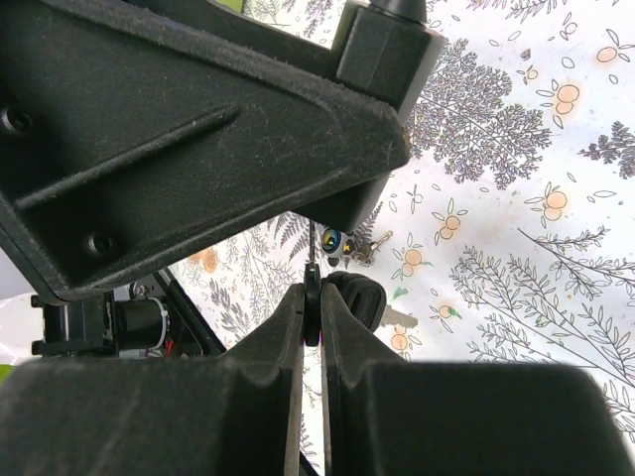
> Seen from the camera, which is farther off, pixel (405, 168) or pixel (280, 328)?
Pixel (405, 168).
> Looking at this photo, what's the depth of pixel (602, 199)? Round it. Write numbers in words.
Twenty centimetres.
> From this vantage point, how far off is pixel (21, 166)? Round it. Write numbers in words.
Eight centimetres.
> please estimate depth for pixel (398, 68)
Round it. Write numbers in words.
Eight centimetres.
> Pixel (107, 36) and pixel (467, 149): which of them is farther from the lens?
Pixel (467, 149).
